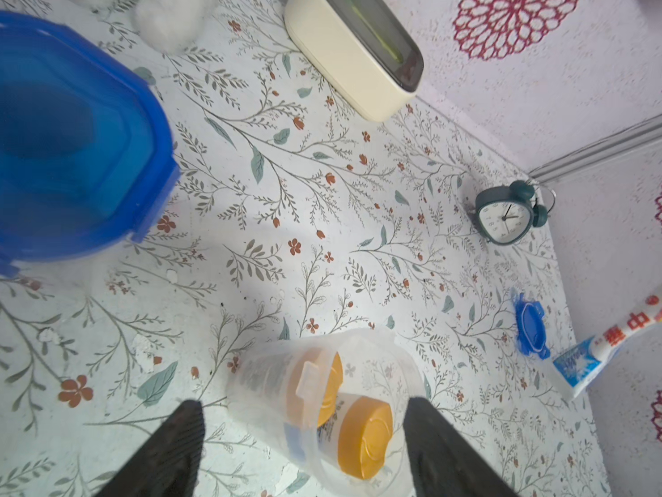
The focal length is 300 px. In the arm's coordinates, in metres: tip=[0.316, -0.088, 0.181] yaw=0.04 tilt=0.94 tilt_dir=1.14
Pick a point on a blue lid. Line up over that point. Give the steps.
Blue lid: pixel (6, 63)
Spot straight below the gripper: (194, 381)
Gap right in the image ≈ -0.108 m
Gap up in the image ≈ 0.110 m
Image right, in the arm's axes = (cos(yaw), sin(yaw)) = (cos(0.04), sin(0.04)) = (0.999, 0.040)
Image up, in the arm's axes = (-sin(yaw), cos(yaw)) = (-0.040, 0.999)
Move = gap right · image right + gap up · image up = -0.108 · (0.999, 0.040) + 0.110 · (-0.040, 0.999) = (-0.112, 0.106) m
Target = tip + move = (0.316, -0.088) + (-0.112, 0.106) = (0.204, 0.018) m
Length of the move = √((-0.112)² + 0.106²) = 0.154 m
Lined up before the move (within 0.02 m)? 0.154 ≥ 0.02, so no
